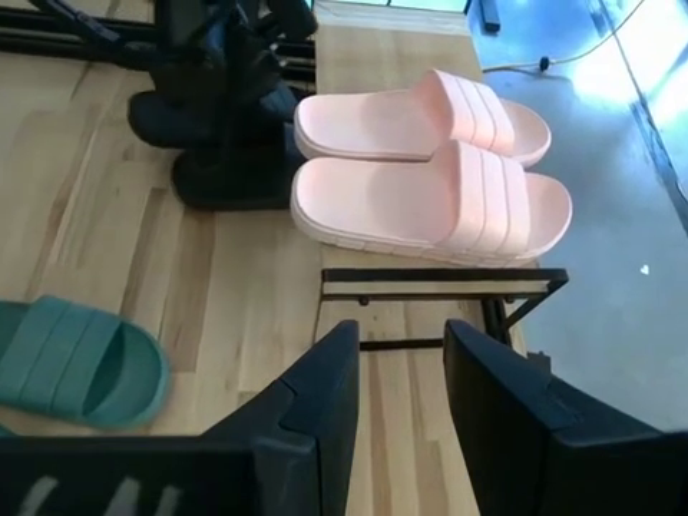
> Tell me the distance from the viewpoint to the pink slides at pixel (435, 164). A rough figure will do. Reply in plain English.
The pink slides at pixel (435, 164) appears at a camera distance of 42 cm.
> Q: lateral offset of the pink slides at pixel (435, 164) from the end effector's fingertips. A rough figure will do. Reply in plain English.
The sideways correction needed to align the end effector with the pink slides at pixel (435, 164) is 5 cm right.
